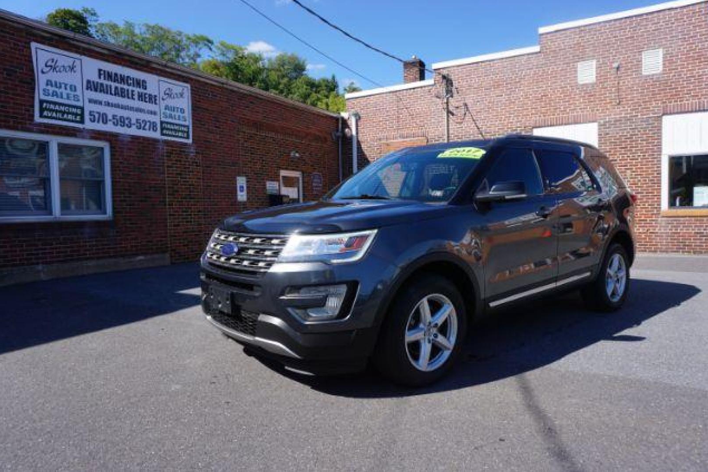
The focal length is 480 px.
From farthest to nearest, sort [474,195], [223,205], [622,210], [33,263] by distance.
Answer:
[223,205] > [33,263] > [622,210] > [474,195]

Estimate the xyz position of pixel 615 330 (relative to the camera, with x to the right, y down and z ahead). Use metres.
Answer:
(2.59, 0.93, 4.76)

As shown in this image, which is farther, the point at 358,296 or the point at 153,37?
the point at 153,37

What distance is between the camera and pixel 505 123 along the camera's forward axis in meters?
13.1

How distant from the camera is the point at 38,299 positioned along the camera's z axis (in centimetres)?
656

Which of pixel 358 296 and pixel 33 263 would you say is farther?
pixel 33 263

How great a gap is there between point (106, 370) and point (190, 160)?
7541 mm

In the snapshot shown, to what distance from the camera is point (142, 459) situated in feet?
8.26

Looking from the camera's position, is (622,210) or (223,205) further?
(223,205)

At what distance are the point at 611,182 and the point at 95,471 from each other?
18.5ft

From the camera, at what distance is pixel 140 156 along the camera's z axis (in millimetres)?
9623

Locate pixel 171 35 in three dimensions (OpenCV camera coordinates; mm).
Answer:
(-18195, -19930, 47982)

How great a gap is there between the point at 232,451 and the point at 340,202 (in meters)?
2.14

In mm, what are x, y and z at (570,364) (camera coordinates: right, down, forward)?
(1716, 1016, 3814)

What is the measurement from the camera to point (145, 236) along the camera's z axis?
9726 millimetres

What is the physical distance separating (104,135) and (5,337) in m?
5.20

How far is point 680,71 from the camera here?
11.0 meters

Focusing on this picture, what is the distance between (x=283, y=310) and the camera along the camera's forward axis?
298 centimetres

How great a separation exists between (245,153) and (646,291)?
915 centimetres

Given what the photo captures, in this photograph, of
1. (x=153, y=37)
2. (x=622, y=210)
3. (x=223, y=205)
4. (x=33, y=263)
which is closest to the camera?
(x=622, y=210)

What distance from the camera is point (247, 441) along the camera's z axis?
8.82 feet

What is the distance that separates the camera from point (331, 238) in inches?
120

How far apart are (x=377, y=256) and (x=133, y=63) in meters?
8.56
